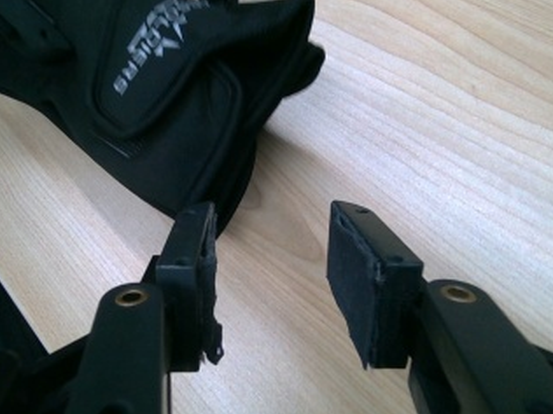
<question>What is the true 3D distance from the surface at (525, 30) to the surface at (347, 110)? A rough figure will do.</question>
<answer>88 mm</answer>
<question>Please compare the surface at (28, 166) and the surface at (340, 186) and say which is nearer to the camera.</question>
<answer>the surface at (340, 186)</answer>
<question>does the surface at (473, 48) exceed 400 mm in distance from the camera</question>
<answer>no</answer>
